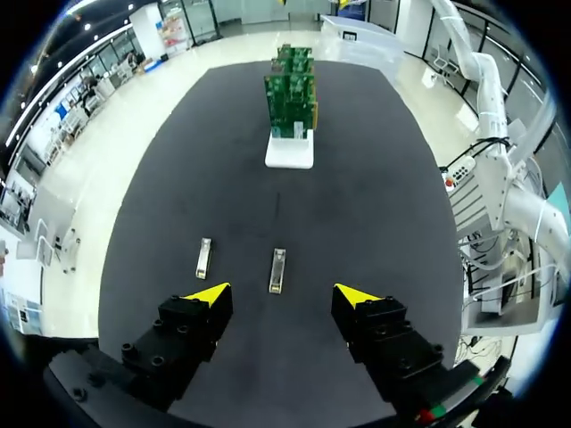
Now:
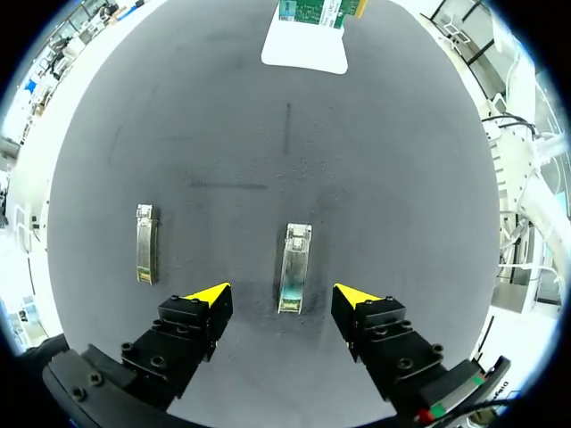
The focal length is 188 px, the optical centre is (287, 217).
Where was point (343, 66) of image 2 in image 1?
[311, 163]
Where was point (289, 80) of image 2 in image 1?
[280, 176]
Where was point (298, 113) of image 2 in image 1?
[283, 196]
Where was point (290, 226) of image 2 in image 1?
[277, 250]
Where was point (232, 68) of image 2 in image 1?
[250, 167]
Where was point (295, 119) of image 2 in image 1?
[282, 200]
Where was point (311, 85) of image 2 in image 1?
[292, 178]
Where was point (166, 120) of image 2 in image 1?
[215, 196]
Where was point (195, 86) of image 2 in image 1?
[230, 177]
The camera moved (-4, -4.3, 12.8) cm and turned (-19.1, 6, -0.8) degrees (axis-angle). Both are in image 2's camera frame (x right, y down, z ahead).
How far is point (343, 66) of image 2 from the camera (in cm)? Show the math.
Match in image 1: (311, 163)
Lens distortion: too large to triangulate
Depth by eye: about 12.9 cm
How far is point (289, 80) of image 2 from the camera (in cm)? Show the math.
Match in image 1: (280, 176)
Lens distortion: too large to triangulate
Depth by eye: about 12.8 cm
